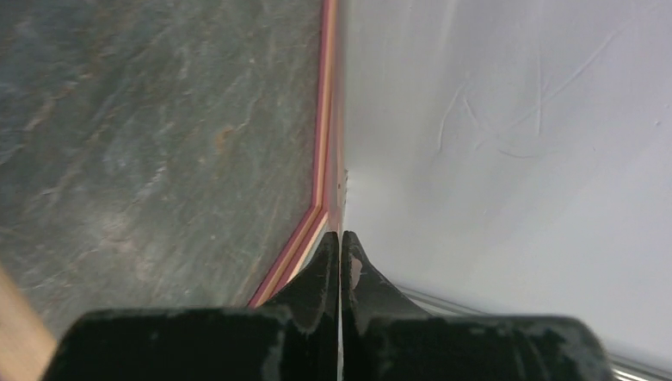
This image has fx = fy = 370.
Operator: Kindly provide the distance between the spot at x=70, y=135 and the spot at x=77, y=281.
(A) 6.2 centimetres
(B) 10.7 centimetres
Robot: (A) 6.2 centimetres
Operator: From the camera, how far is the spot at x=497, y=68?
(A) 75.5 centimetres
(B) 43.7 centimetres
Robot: (B) 43.7 centimetres
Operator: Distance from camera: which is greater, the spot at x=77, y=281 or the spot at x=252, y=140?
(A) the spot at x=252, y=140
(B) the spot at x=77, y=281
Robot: (A) the spot at x=252, y=140
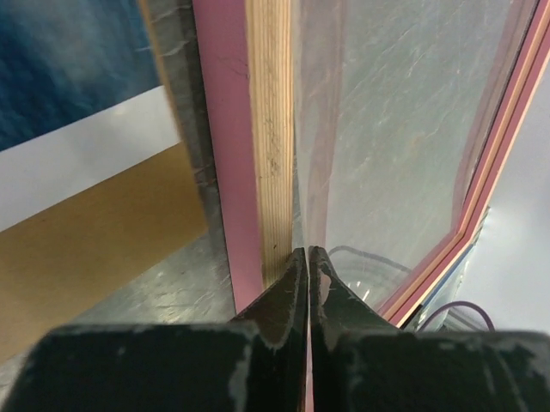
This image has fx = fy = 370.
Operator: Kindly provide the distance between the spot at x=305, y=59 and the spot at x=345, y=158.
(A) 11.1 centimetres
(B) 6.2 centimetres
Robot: (B) 6.2 centimetres
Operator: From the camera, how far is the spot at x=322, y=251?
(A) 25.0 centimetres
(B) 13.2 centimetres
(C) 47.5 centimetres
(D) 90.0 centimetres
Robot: (B) 13.2 centimetres
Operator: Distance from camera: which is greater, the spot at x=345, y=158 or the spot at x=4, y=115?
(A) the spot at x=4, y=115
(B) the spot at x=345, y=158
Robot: (B) the spot at x=345, y=158
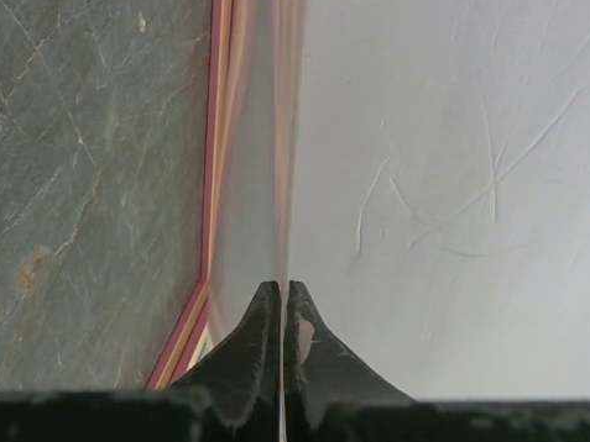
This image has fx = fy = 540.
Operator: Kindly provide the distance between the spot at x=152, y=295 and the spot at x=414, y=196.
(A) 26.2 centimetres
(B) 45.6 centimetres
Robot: (A) 26.2 centimetres
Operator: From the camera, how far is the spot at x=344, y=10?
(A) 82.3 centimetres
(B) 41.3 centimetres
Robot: (B) 41.3 centimetres
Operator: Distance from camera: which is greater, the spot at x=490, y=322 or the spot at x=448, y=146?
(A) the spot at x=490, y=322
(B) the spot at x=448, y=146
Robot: (A) the spot at x=490, y=322
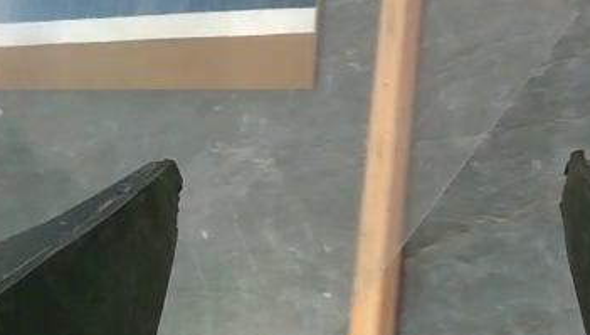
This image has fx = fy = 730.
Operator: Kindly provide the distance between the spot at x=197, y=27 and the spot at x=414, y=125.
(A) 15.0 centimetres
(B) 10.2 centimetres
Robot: (A) 15.0 centimetres
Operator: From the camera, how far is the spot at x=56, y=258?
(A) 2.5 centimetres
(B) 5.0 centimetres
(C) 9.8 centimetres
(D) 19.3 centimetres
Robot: (C) 9.8 centimetres
